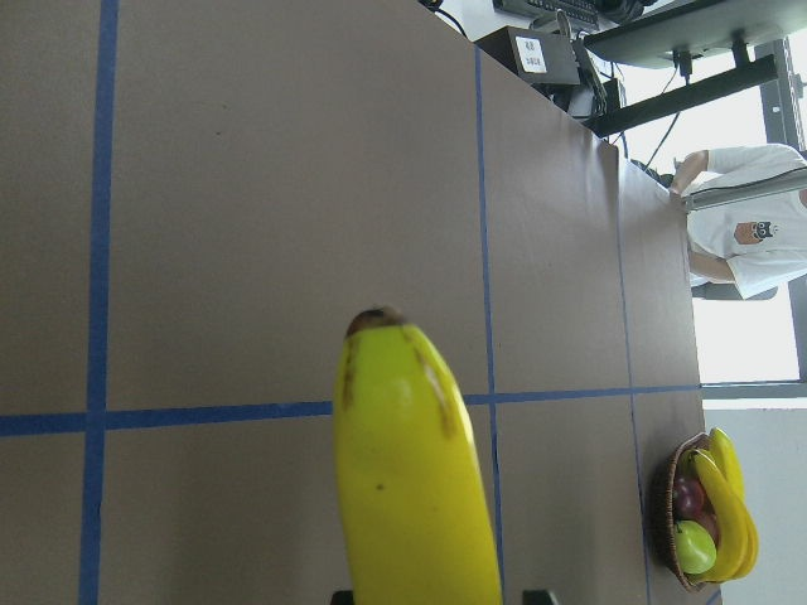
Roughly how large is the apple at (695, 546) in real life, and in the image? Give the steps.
Physical size ≈ 7.6 cm
Opposite edges: (690, 520), (700, 572)
Size in the image = √((700 − 690)² + (572 − 520)²) = 53 px
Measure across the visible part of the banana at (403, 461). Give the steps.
Physical size ≈ 3.3 cm
Opposite edges: (337, 473), (474, 450)
Size in the image = √((474 − 337)² + (473 − 450)²) = 139 px
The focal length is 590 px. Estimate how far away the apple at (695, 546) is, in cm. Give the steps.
Distance from the camera = focal length × physical size ÷ size in the image = 590 × 7.6 ÷ 53 = 84.6 cm
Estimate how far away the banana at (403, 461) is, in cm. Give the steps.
Distance from the camera = focal length × physical size ÷ size in the image = 590 × 3.3 ÷ 139 = 14.0 cm
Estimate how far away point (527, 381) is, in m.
0.665
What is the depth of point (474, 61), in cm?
65.7
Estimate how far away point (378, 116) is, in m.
0.518
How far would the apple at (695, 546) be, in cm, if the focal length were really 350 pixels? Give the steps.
Distance from the camera = focal length × physical size ÷ size in the image = 350 × 7.6 ÷ 53 = 50.2 cm
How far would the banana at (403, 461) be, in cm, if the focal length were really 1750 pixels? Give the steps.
Distance from the camera = focal length × physical size ÷ size in the image = 1750 × 3.3 ÷ 139 = 41.5 cm
